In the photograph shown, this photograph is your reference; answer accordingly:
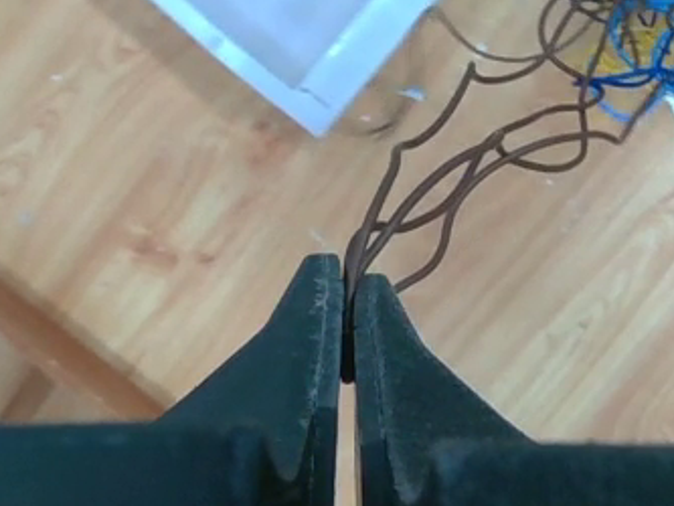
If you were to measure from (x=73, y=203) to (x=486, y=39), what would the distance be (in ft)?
0.815

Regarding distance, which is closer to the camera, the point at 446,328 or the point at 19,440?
the point at 19,440

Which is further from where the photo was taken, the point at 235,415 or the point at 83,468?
the point at 235,415

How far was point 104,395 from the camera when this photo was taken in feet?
1.472

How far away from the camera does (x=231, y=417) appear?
0.271 feet

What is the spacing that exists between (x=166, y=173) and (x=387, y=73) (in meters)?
0.135

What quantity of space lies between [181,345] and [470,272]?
0.162 m

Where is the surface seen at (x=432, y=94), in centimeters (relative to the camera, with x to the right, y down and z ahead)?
(5.1, -8.6, 46.3)

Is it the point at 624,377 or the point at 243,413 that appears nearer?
the point at 243,413

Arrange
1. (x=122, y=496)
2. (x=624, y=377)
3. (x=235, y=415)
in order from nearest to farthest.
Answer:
(x=122, y=496), (x=235, y=415), (x=624, y=377)

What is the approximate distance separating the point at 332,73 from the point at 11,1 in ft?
0.706

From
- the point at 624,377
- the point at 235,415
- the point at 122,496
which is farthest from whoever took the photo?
the point at 624,377

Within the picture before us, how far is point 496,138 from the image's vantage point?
0.456 meters

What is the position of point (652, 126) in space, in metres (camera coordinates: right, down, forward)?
(0.163, -0.065, 0.442)

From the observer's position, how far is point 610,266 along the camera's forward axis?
17.54 inches

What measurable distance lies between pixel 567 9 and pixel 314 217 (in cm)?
17.4

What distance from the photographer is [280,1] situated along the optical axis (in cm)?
47.6

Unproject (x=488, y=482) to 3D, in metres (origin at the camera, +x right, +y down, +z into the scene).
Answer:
(0.006, 0.009, 0.034)

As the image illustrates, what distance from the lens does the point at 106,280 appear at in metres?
0.495

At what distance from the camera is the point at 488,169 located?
45.4cm

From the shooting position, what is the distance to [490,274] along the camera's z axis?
0.457 meters

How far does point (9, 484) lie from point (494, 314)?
0.433 m

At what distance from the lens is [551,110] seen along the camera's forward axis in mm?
451
